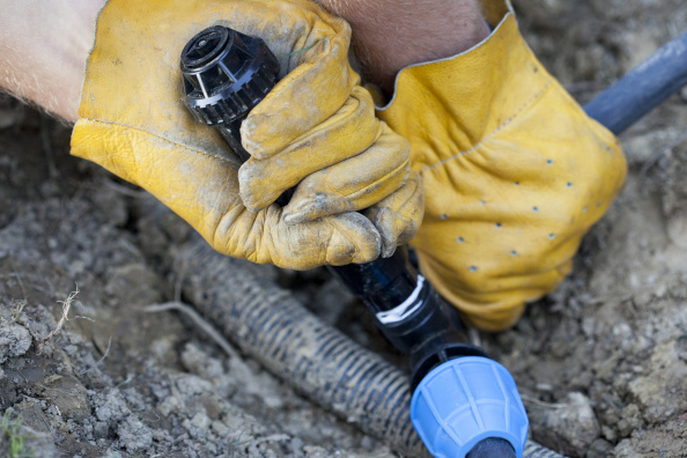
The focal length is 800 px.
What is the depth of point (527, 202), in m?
0.51
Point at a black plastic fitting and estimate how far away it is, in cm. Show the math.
Location: (226, 79)
Edge pixels: (224, 27), (241, 160)
Apparent size = √((241 − 224)² + (160 − 27)²) = 134 px
Physical size ≈ 6.5 cm
Depth = focal length × physical size ÷ apparent size = 800 × 6.5 ÷ 134 = 38.8 cm
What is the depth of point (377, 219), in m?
0.43
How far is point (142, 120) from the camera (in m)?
0.43
